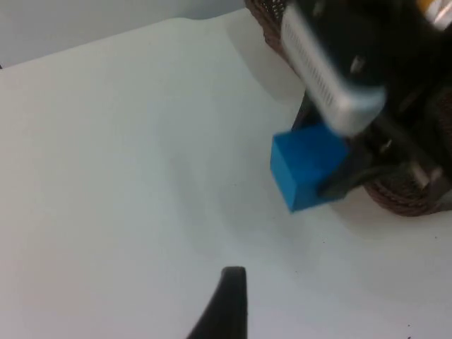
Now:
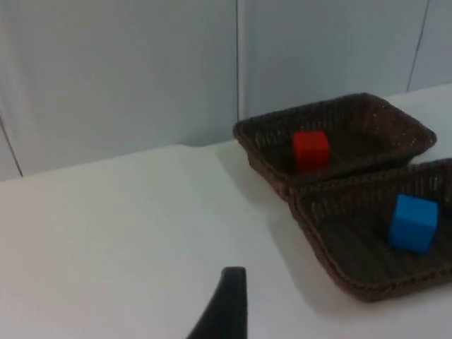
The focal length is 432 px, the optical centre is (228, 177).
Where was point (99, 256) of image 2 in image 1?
[96, 166]
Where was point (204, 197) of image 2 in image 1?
[212, 87]
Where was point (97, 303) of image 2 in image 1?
[99, 222]
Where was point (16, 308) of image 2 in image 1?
[11, 231]
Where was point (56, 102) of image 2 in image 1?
out of view
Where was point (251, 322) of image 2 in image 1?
[273, 239]
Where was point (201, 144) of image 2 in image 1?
[205, 16]
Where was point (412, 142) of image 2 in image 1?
out of view
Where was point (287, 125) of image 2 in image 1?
out of view
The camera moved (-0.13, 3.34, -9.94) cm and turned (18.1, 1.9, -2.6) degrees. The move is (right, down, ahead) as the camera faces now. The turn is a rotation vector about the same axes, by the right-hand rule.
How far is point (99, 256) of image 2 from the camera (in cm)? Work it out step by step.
In image 1: (96, 166)
Lens distortion: small
Without the rotation = (96, 166) rotated by (-18.1, -1.9, 2.6) degrees = (72, 300)
Shift in y = 300 - 256 = 44 px
Pixels from centre = 300 - 177 = 123 px
Depth = (focal length * move down - pixels from centre * move ahead) / shift = (432 * 3.34 - 123 * (-9.94)) / 44 = (1442.88 - (-1222.62)) / 44 = 2665.5 / 44 = 60.6 cm
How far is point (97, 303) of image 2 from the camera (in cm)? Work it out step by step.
In image 1: (99, 222)
Lens distortion: small
Without the rotation = (99, 222) rotated by (-18.1, -1.9, 2.6) degrees = (66, 364)
Shift in y = 364 - 303 = 61 px
Pixels from centre = 364 - 177 = 187 px
Depth = (focal length * move down - pixels from centre * move ahead) / shift = (432 * 3.34 - 187 * (-9.94)) / 61 = (1442.88 - (-1858.78)) / 61 = 3301.66 / 61 = 54.1 cm
